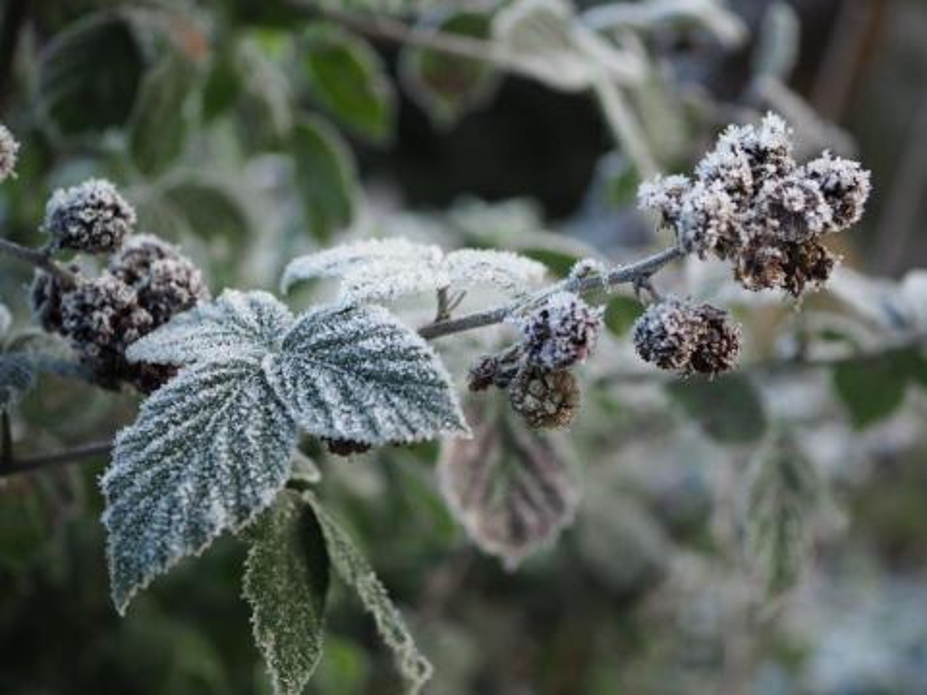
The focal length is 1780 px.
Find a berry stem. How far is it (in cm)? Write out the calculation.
Pixel: (559, 286)
Opposite edges: (420, 334), (682, 253)
Size in the image = sqrt((682 - 420)^2 + (334 - 253)^2) = 274 px
Physical size: about 4.9 cm
Depth = focal length * physical size / size in the image = 1780 * 4.9 / 274 = 31.8 cm
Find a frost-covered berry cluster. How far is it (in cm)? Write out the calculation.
Pixel: (763, 207)
Opposite edges: (640, 194), (860, 217)
Size in the image = sqrt((860 - 640)^2 + (217 - 194)^2) = 221 px
Physical size: about 3.8 cm
Depth = focal length * physical size / size in the image = 1780 * 3.8 / 221 = 30.6 cm
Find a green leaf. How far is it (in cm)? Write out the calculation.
Pixel: (194, 470)
Opposite edges: (112, 597), (261, 373)
Size in the image = sqrt((261 - 112)^2 + (597 - 373)^2) = 269 px
Physical size: about 4.6 cm
Depth = focal length * physical size / size in the image = 1780 * 4.6 / 269 = 30.4 cm
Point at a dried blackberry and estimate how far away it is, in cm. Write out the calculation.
Pixel: (159, 277)
Opposite edges: (122, 250), (196, 304)
Size in the image = sqrt((196 - 122)^2 + (304 - 250)^2) = 92 px
Physical size: about 1.8 cm
Depth = focal length * physical size / size in the image = 1780 * 1.8 / 92 = 34.8 cm
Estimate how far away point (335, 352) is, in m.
0.316
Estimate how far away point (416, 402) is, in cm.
30.4
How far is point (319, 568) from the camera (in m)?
0.341
